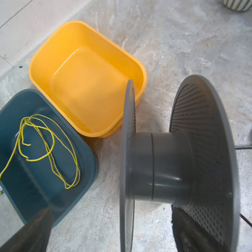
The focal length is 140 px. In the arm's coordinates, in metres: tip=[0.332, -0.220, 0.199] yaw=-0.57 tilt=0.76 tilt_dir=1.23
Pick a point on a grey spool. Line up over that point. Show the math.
Grey spool: pixel (160, 168)
Going straight down, the gripper lands at: (130, 189)
Offset right in the image ≈ 0.041 m
Offset up in the image ≈ 0.030 m
Image right, in the arm's axes = (cos(yaw), sin(yaw)) = (cos(-0.57), sin(-0.57)) = (0.842, -0.540)
Image up, in the arm's axes = (-sin(yaw), cos(yaw)) = (0.540, 0.842)
Move = offset right × image right + offset up × image up = 0.041 × (0.842, -0.540) + 0.030 × (0.540, 0.842) = (0.051, 0.003) m
Target = tip + move = (0.332, -0.220) + (0.051, 0.003) = (0.383, -0.217) m
Length of the move = √(0.051² + 0.003²) = 0.051 m
Lined up before the move (within 0.02 m)? 0.051 ≥ 0.02, so no
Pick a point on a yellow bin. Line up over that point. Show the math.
Yellow bin: pixel (39, 71)
Going straight down, the gripper lands at: (130, 189)
Offset right in the image ≈ -0.197 m
Offset up in the image ≈ 0.242 m
Image right, in the arm's axes = (cos(yaw), sin(yaw)) = (cos(-0.57), sin(-0.57)) = (0.842, -0.540)
Image up, in the arm's axes = (-sin(yaw), cos(yaw)) = (0.540, 0.842)
Move = offset right × image right + offset up × image up = -0.197 × (0.842, -0.540) + 0.242 × (0.540, 0.842) = (-0.035, 0.310) m
Target = tip + move = (0.332, -0.220) + (-0.035, 0.310) = (0.297, 0.090) m
Length of the move = √((-0.035)² + 0.310²) = 0.312 m
Lined up before the move (within 0.02 m)? 0.312 ≥ 0.02, so no
